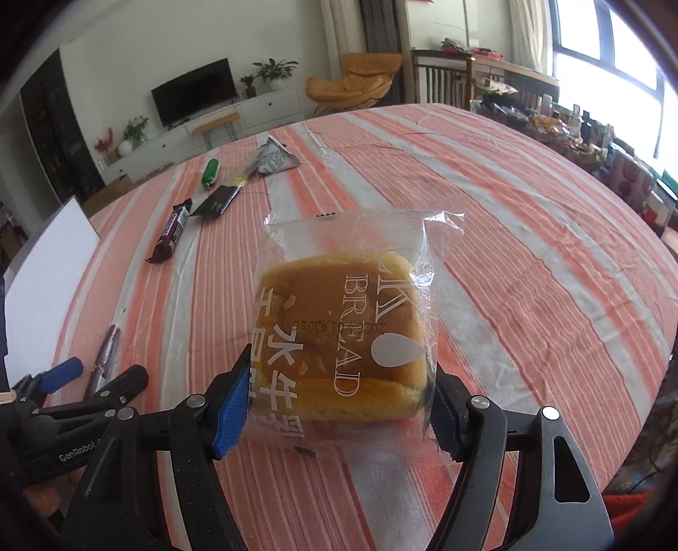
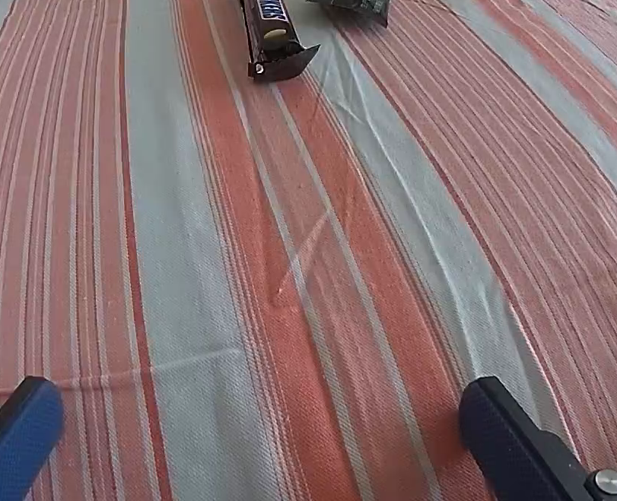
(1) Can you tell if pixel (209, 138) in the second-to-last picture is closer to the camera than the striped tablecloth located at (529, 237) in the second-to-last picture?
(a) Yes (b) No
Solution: b
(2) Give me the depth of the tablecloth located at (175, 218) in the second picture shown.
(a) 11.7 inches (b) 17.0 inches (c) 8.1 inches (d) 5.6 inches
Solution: d
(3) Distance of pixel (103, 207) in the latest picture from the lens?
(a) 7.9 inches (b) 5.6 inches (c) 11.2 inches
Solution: b
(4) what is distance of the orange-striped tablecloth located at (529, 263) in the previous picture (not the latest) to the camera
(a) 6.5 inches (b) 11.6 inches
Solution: a
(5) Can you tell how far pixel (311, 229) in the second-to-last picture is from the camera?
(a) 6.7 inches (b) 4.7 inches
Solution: b
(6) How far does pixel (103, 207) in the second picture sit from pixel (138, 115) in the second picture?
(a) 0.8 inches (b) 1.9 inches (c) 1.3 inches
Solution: b
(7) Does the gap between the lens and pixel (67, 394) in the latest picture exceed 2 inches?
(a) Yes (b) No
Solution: a
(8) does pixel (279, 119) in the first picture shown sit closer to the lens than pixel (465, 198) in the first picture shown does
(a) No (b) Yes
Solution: a
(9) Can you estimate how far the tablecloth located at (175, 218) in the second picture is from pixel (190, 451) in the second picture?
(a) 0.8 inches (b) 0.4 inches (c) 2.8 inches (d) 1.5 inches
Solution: c
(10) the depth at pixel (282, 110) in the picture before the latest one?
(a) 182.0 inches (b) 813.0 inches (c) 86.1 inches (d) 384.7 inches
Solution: c
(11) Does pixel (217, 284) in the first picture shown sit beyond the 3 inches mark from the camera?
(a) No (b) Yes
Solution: b
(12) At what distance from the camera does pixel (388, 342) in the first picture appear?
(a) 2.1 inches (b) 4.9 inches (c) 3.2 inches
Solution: c
